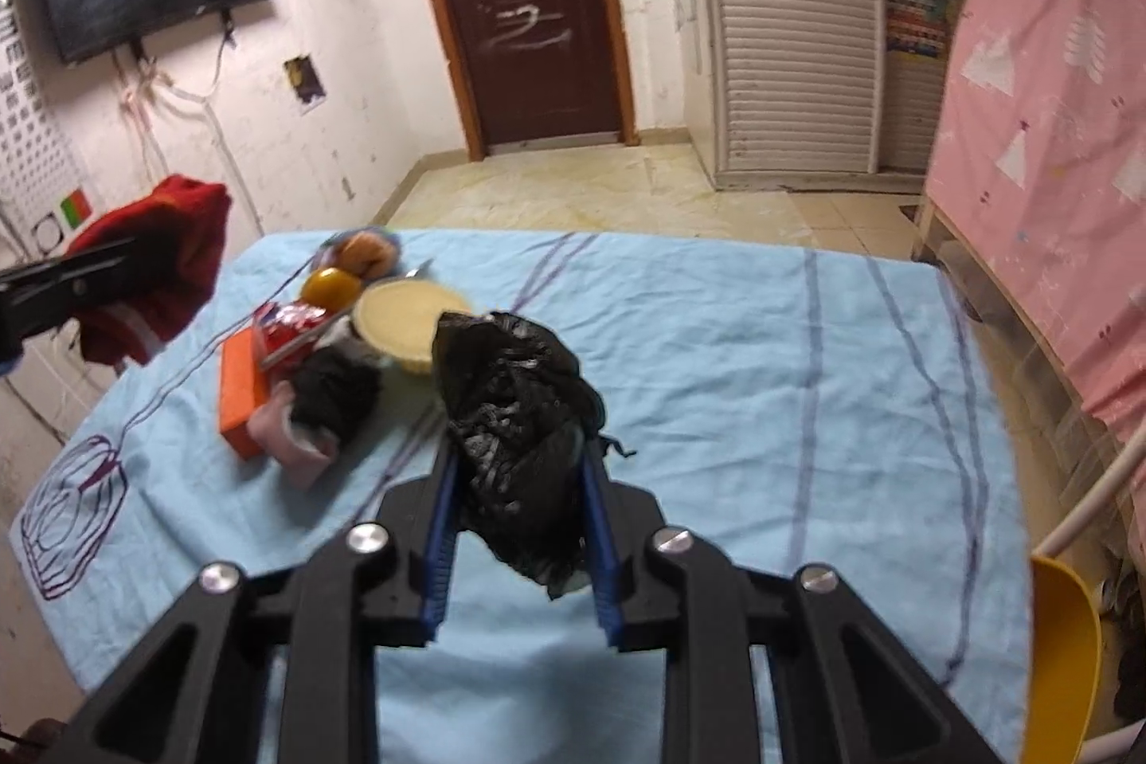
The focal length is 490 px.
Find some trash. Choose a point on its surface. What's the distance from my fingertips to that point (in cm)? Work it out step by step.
Where the fingertips would meet: at (522, 467), depth ≈ 12.9 cm
Trash: at (524, 414), depth ≈ 10.7 cm
Forward = object depth - fingertip depth = 10.7 - 12.9 = -2.2 cm
Right of the fingertips ≈ 0.0 cm
Down from the fingertips ≈ -1.8 cm
Straight-line distance = sqrt(forward^2 + right^2 + down^2) = sqrt((-2.2)^2 + 0.0^2 + (-1.8)^2) = 2.8 cm
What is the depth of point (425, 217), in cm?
215.6
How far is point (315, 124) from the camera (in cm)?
164.4
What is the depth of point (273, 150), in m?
1.41
